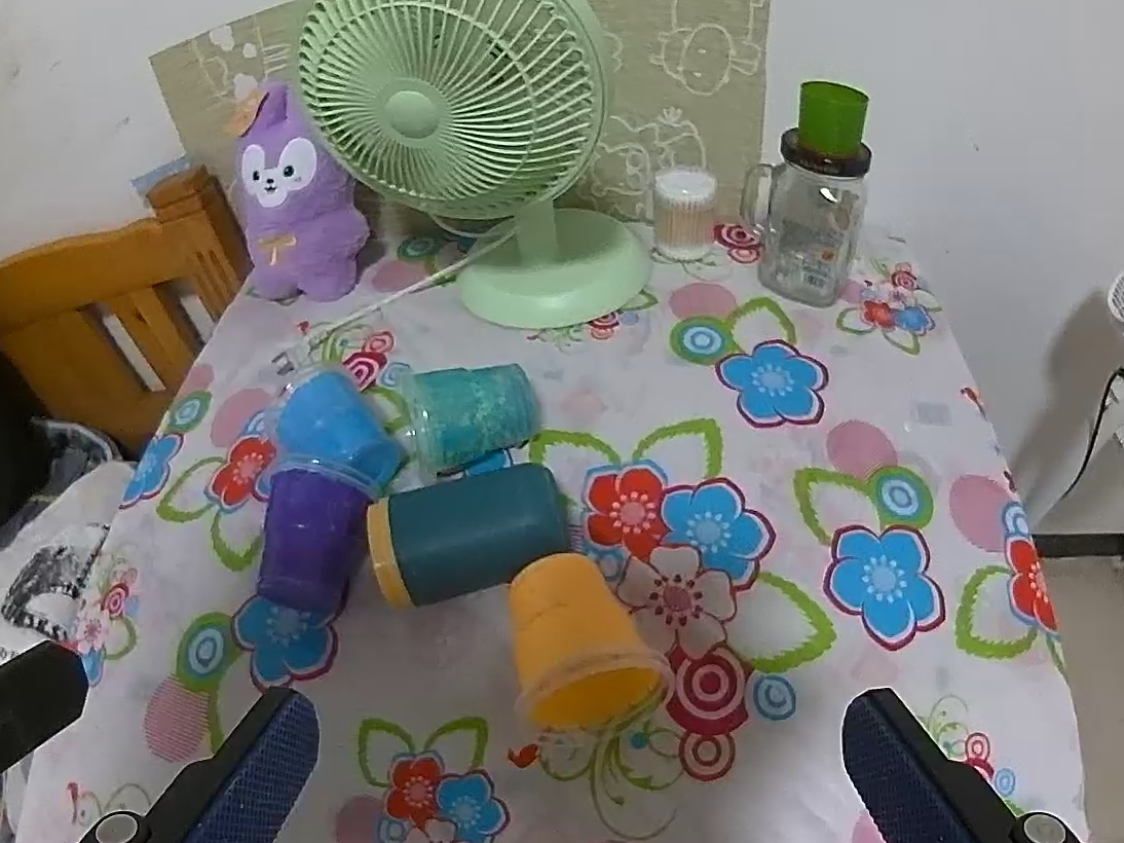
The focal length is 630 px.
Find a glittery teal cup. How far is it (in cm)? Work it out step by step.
Position in the image: (467, 415)
Endpoints: (408, 427), (536, 405)
Apparent size = √((536 − 408)² + (427 − 405)²) = 130 px
True size ≈ 8.3 cm
Distance from the camera = focal length × true size ÷ apparent size = 630 × 8.3 ÷ 130 = 40.2 cm
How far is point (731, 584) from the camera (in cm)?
36.4
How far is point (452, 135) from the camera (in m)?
0.325
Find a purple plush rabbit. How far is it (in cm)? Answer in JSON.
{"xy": [302, 224], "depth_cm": 50.0}
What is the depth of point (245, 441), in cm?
46.7
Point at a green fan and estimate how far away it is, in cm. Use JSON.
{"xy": [450, 58], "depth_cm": 27.7}
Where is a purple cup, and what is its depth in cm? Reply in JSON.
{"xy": [313, 512], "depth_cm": 33.8}
